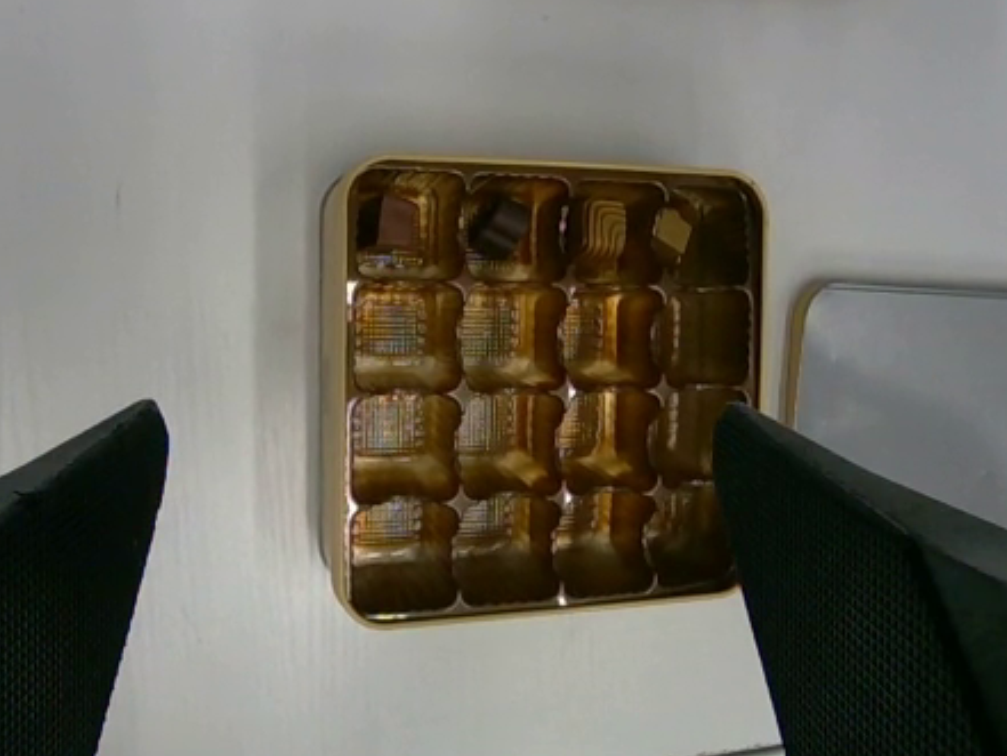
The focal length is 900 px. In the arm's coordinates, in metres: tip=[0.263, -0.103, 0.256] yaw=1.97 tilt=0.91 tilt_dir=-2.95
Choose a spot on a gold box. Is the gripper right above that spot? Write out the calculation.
Gold box: at (334, 400)
Spot straight below the gripper: (298, 361)
Gap right in the image ≈ 0.010 m
Gap up in the image ≈ -0.014 m
Image right, in the arm's axes = (cos(yaw), sin(yaw)) = (cos(1.97), sin(1.97)) = (-0.389, 0.921)
Image up, in the arm's axes = (-sin(yaw), cos(yaw)) = (-0.921, -0.389)
Move = gap right × image right + gap up × image up = 0.010 × (-0.389, 0.921) + (-0.014) × (-0.921, -0.389) = (0.009, 0.015) m
Target = tip + move = (0.263, -0.103) + (0.009, 0.015) = (0.272, -0.088) m
Distance to move = √(0.009² + 0.015²) = 0.017 m
Lined up (within 0.02 m)? 0.017 < 0.02, so yes
